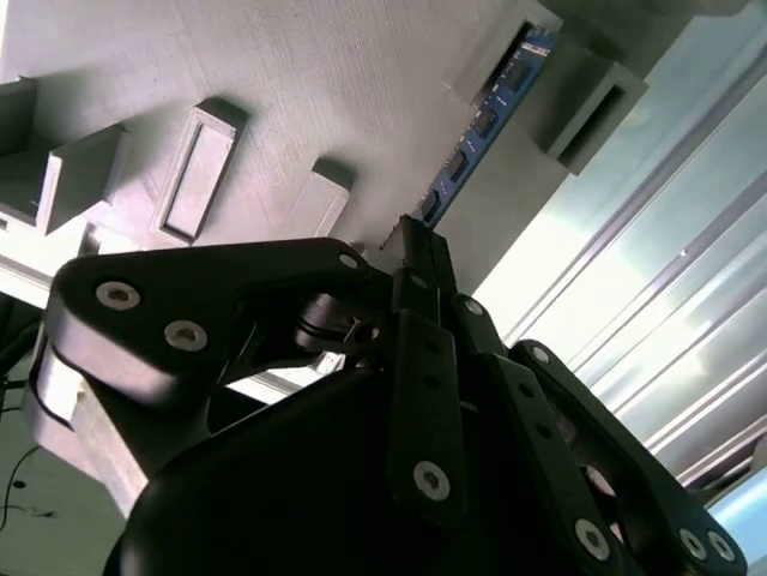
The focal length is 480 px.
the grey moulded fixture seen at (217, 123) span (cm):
6.0
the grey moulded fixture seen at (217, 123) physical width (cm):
1.8
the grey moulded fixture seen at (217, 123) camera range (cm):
17.0
